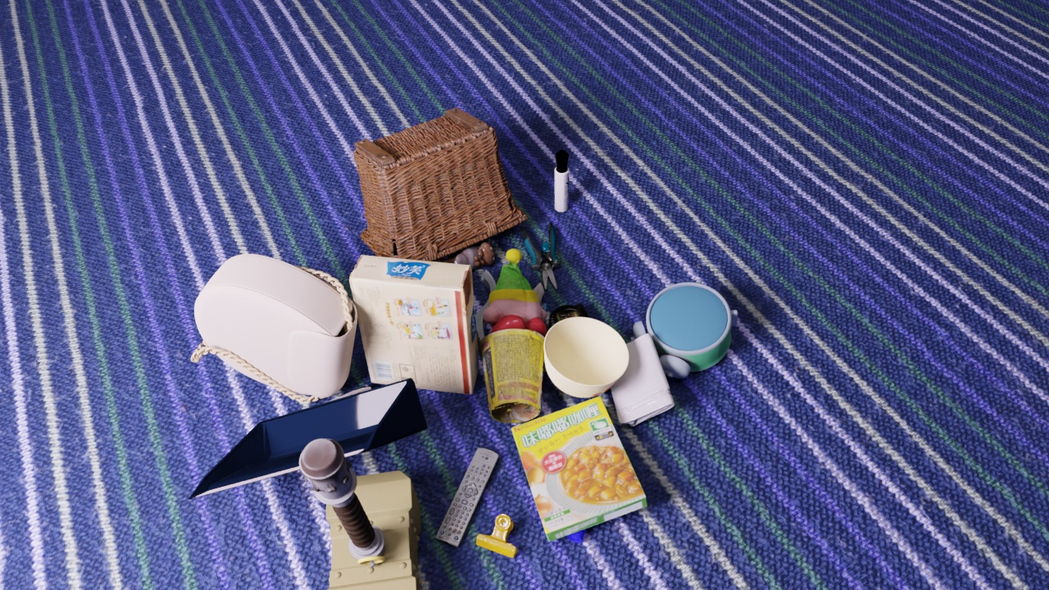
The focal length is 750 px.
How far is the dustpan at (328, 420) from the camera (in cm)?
96.1
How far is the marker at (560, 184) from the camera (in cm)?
128.5
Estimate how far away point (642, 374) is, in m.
1.036
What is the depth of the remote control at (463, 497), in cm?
97.8
